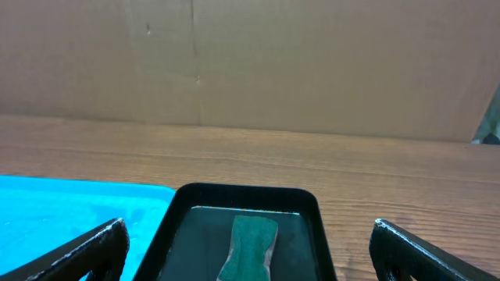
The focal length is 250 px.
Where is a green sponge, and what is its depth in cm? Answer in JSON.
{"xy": [245, 268], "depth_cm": 25.1}
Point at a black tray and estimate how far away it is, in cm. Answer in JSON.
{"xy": [188, 250], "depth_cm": 29.9}
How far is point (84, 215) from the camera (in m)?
0.348
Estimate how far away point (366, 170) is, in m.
0.477
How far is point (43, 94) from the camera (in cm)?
65.4
